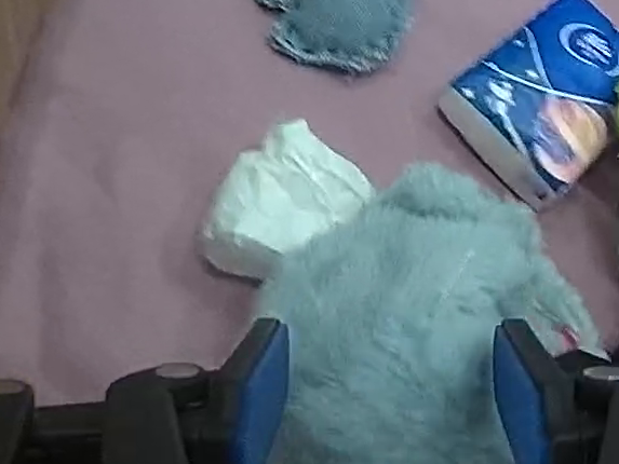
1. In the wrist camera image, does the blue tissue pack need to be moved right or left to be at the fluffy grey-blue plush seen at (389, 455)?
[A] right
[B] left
[B] left
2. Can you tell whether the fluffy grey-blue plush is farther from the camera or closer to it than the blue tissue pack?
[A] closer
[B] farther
[A] closer
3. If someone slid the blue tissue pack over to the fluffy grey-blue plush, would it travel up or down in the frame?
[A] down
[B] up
[A] down
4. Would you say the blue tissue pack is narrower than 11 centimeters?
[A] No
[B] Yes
[B] Yes
